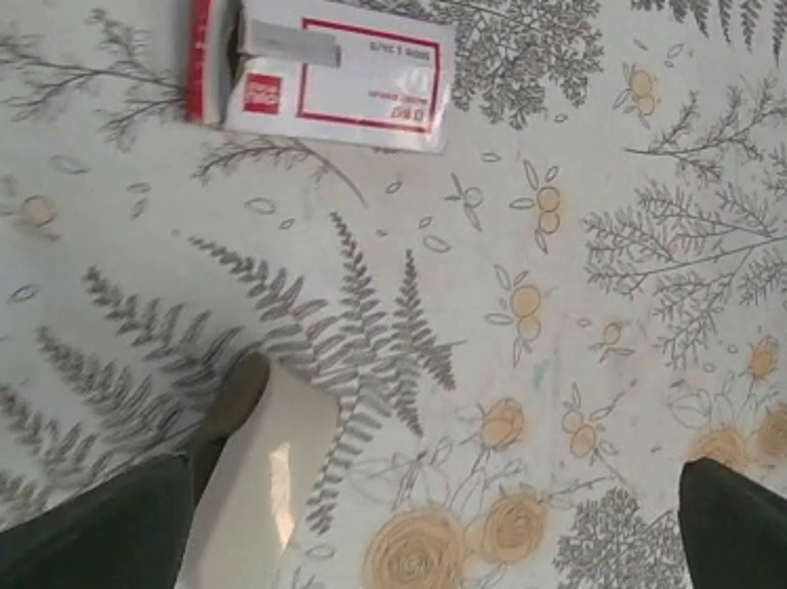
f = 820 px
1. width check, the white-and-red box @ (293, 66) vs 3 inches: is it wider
Nope.
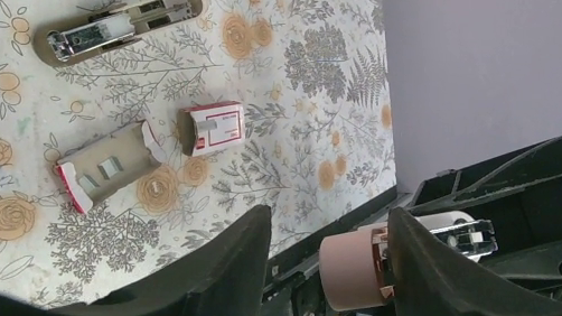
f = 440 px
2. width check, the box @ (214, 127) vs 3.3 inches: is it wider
Nope.
